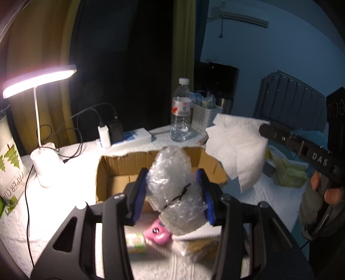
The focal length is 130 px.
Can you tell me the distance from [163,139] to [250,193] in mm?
348

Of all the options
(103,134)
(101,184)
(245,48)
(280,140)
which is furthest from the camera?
(245,48)

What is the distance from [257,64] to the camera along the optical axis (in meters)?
1.48

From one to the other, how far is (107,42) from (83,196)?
2.631 ft

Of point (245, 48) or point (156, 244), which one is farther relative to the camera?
point (245, 48)

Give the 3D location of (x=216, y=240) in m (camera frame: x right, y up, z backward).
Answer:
(0.070, -0.159, -0.152)

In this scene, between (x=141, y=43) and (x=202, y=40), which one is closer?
(x=141, y=43)

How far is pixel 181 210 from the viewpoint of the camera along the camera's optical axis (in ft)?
0.27

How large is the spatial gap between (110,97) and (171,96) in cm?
48.5

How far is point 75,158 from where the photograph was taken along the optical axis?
1.098ft

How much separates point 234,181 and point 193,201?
0.30 meters

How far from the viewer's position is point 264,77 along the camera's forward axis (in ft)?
4.94

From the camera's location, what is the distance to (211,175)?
309 mm

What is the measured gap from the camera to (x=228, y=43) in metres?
1.55

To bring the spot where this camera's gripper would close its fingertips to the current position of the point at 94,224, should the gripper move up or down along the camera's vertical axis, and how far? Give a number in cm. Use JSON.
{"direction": "down", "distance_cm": 2.2}

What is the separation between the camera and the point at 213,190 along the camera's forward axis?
0.09m

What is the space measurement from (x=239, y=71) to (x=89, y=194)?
7.324ft

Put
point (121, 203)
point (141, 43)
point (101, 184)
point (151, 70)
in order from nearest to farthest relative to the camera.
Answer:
point (121, 203), point (101, 184), point (141, 43), point (151, 70)

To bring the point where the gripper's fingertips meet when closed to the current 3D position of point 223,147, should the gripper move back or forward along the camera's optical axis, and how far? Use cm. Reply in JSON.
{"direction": "forward", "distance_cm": 7.0}

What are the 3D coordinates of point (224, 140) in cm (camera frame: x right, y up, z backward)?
(8.3, -0.1, -19.8)

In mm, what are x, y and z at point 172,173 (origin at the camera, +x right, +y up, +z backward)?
(1, -25, -96)

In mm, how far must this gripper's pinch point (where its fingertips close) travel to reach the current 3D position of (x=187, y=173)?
33

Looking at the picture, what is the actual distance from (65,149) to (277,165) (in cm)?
75.3

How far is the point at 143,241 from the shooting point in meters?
0.15

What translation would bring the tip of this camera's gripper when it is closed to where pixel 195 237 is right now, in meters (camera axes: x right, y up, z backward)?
(0.035, -0.109, -0.023)

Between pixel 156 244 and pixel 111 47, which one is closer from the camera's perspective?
pixel 156 244

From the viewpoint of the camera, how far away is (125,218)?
2.53 inches
